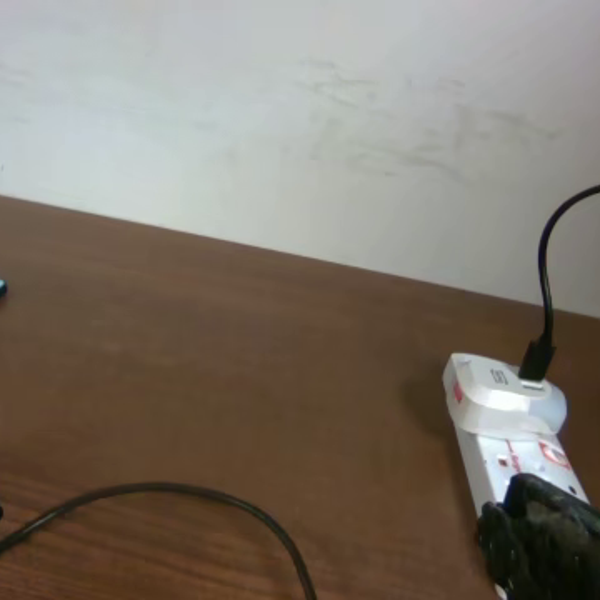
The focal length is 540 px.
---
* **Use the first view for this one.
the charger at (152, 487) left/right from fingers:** left: 5.5 centimeters
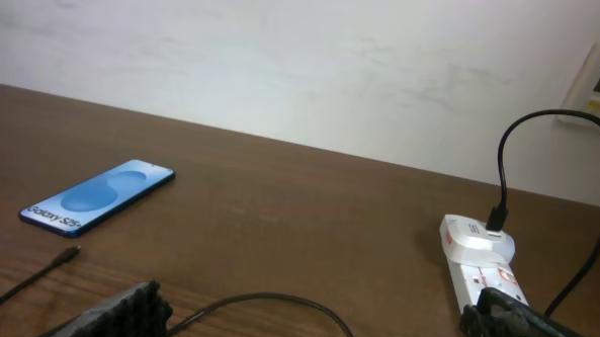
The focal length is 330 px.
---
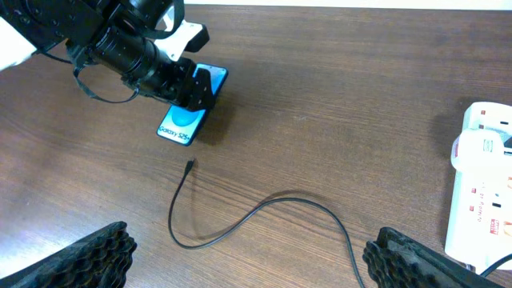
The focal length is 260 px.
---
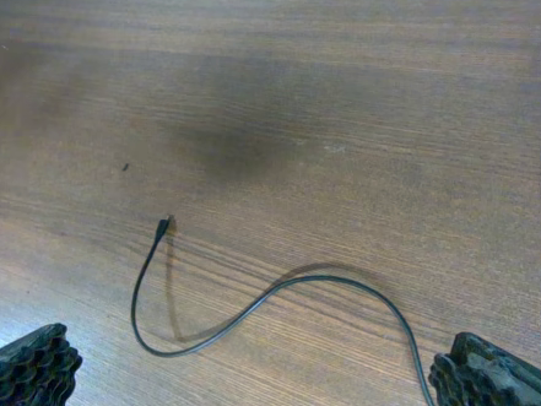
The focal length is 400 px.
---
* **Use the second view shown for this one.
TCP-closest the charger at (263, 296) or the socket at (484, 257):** the charger
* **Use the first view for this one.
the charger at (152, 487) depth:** 30.7 centimeters
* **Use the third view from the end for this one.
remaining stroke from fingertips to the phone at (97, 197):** 26.6 centimeters
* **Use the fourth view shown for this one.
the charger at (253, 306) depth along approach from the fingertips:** 23.6 centimeters
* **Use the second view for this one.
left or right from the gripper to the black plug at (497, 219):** right
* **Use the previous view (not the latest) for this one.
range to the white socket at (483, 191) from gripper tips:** 34.3 centimeters
